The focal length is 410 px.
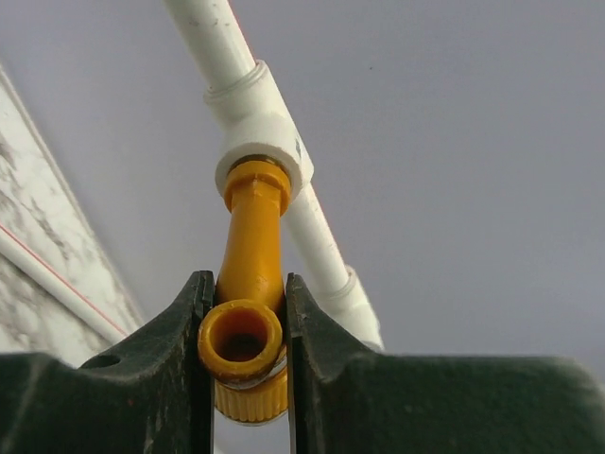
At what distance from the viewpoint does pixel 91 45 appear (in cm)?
56.2

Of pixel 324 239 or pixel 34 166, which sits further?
pixel 34 166

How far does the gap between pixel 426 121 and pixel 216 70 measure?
449 millimetres

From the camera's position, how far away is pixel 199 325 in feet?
0.33

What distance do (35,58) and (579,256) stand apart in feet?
2.77

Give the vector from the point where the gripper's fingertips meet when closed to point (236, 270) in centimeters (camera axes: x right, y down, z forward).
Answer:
(-0.3, -0.6, -2.0)

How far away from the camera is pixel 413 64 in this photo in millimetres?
546

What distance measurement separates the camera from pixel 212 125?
1.946 ft

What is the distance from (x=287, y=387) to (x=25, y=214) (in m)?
0.55

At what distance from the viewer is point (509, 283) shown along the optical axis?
64.5 centimetres

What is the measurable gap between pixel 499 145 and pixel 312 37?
0.29m

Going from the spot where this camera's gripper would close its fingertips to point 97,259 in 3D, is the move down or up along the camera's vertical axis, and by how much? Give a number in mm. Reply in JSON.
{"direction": "down", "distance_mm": 33}

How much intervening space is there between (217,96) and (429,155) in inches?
18.02

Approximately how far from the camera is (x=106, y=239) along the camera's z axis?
658mm

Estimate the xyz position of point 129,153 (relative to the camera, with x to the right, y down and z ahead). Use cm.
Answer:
(-26.6, -11.3, 61.1)

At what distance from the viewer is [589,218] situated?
60.0cm

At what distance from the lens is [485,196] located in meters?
0.60

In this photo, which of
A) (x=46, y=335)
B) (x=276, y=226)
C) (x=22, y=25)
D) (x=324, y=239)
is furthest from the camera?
(x=22, y=25)

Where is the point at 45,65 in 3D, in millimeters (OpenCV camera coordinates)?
(-378, -238, 571)

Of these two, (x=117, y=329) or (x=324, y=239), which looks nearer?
(x=324, y=239)

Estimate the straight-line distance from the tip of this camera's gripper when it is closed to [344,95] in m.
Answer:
0.47

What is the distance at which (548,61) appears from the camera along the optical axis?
1.749 feet

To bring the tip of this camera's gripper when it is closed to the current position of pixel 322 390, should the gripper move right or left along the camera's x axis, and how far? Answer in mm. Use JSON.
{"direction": "right", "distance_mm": 20}

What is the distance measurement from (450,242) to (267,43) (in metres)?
0.39

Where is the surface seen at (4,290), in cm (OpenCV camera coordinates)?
(-34.9, 7.5, 44.7)

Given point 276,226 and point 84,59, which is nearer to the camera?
point 276,226

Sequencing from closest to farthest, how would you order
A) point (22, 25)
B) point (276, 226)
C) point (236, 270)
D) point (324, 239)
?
point (236, 270), point (276, 226), point (324, 239), point (22, 25)
